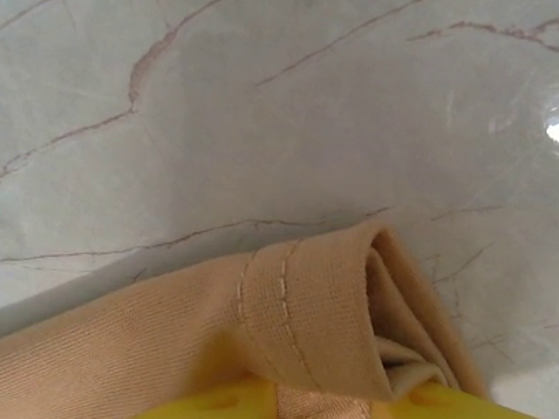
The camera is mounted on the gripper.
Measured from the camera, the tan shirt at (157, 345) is 8.6 cm away.
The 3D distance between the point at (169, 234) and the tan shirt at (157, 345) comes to 1.8 cm.
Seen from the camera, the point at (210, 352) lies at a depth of 8.4 cm.
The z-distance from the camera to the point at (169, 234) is 8.2 cm.
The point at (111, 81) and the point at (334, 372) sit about 4.9 cm from each other.
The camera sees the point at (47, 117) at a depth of 7.5 cm.
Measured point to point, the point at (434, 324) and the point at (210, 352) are 3.4 cm apart.
